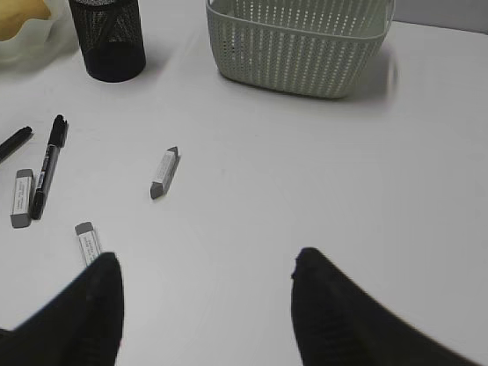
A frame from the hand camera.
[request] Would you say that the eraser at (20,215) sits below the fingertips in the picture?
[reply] no
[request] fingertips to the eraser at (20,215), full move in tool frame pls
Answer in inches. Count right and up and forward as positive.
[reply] [-6.5, -4.1, 9.8]
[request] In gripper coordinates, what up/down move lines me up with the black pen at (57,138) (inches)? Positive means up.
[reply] -2.3
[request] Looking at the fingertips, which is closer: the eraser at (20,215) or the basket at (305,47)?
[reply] eraser
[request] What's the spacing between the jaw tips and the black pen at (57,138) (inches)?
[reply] 14.8
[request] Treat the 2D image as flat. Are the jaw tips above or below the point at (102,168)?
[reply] below
